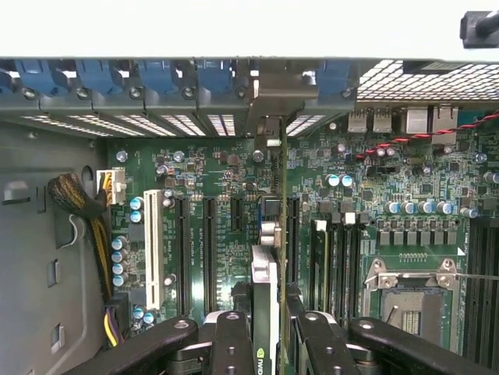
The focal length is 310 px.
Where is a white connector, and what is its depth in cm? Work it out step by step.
Location: (153, 197)
Endpoints: (152, 190), (155, 308)
Apparent span = √((155 - 152)² + (308 - 190)²) = 118 px
Real span ≈ 8.6 cm
Distance = focal length · real span / apparent span = 310 · 8.6 / 118 = 22.6 cm
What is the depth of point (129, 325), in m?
0.229
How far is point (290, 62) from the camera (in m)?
0.103
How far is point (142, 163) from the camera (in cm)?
22.7
